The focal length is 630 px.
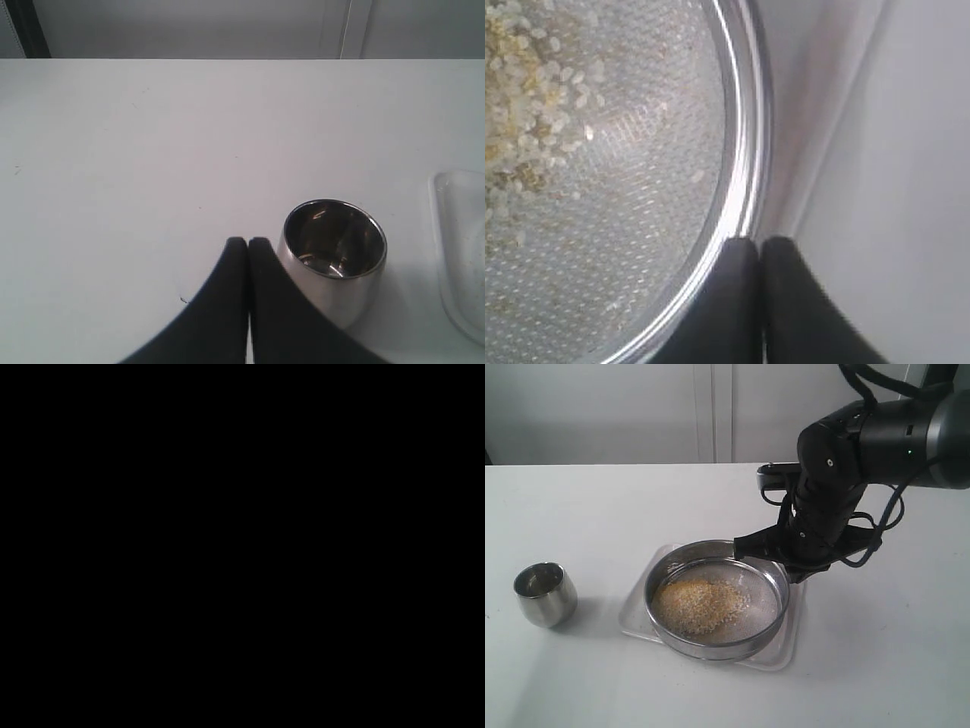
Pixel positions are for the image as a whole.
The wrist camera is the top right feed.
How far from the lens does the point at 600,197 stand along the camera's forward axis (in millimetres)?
218

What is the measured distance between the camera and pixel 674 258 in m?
0.217

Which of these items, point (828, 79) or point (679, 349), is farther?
point (828, 79)

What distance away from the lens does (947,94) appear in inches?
8.51

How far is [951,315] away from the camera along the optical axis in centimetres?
22.6

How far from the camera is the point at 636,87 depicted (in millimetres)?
213

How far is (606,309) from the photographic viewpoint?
21.9cm

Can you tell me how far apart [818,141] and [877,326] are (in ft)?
0.230

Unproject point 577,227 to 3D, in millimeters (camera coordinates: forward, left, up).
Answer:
(219, 51, -15)

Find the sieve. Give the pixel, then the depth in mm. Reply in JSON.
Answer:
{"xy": [648, 209], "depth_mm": 218}

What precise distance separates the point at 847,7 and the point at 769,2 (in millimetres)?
27

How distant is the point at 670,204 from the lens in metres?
0.216

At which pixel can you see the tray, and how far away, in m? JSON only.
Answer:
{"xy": [841, 18], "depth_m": 0.213}

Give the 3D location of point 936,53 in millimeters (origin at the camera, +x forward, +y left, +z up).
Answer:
(215, -73, 45)

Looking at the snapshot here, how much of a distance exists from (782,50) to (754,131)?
0.035 m

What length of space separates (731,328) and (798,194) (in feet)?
0.439

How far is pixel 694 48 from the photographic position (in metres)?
0.208
